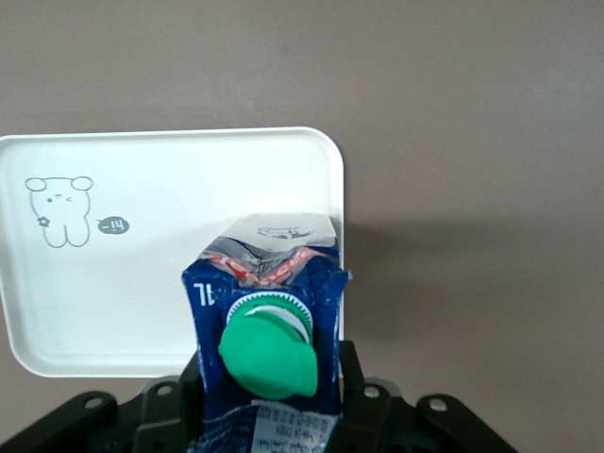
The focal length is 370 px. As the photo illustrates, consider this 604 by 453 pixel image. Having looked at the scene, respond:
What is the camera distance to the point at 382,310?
0.33 m

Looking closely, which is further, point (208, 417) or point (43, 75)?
point (43, 75)

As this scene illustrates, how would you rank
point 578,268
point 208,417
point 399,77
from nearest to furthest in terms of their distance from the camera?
1. point 208,417
2. point 399,77
3. point 578,268

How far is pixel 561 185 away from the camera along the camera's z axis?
11.97 inches

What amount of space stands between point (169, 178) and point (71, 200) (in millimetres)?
91

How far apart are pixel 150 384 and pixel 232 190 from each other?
0.21 metres

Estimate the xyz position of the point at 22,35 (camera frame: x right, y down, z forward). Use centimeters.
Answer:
(-23.1, -15.8, 29.7)

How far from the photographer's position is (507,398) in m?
0.34

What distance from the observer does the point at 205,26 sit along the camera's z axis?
0.29m

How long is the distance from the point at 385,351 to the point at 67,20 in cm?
39.0

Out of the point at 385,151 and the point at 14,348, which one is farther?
the point at 14,348

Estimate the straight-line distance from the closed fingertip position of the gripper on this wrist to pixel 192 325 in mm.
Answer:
193

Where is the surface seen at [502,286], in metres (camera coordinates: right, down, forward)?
(0.175, 0.052, 0.320)

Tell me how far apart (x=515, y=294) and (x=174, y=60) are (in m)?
0.35

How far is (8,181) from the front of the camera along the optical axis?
31.4 centimetres

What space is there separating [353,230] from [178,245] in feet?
0.50

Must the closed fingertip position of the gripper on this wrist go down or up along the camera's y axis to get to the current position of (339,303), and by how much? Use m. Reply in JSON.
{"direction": "up", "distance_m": 0.036}

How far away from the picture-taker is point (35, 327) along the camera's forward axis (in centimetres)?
33.8

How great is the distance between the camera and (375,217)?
314mm

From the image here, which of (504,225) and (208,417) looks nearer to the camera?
(208,417)

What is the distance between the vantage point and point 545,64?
11.37 inches

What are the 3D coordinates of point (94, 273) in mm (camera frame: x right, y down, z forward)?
(-189, 41, 327)

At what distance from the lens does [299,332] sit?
11.0 centimetres

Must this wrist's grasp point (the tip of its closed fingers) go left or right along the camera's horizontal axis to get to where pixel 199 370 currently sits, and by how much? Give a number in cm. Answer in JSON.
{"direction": "left", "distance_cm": 2.6}

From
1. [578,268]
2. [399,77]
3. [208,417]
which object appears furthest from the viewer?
[578,268]

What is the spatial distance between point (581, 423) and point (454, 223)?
0.755 ft

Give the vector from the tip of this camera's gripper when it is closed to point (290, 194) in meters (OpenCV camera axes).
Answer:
(-0.001, -0.087, 0.143)
